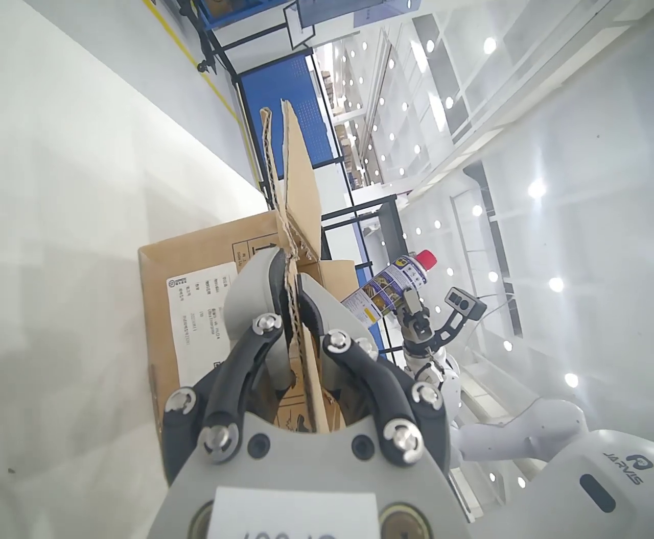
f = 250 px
the spot at (x=184, y=139) z distance from camera	0.39 m
sensor-to-spot at (x=506, y=193) distance	4.20 m
estimated 3D distance, the spot at (x=159, y=67) to the spot at (x=482, y=106)	4.72 m
distance camera to the spot at (x=159, y=67)	1.48 m
the spot at (x=482, y=106) range from camera	3.86 m
depth of the spot at (x=543, y=223)	3.71 m
